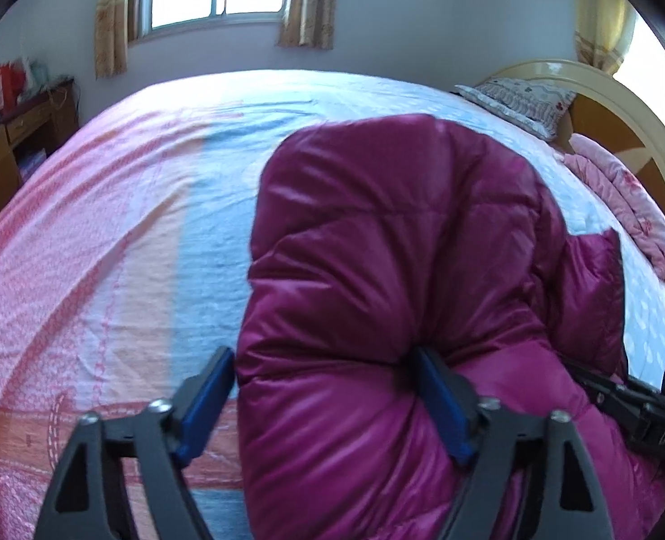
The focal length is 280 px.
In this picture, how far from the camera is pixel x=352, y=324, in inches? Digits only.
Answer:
4
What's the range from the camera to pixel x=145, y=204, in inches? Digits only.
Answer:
8
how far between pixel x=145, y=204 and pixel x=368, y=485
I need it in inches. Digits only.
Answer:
10
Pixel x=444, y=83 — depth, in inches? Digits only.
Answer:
65
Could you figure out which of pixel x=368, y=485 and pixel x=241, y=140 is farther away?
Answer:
pixel x=241, y=140
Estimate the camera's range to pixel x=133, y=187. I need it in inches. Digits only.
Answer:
8
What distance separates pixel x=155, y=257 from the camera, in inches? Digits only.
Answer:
6
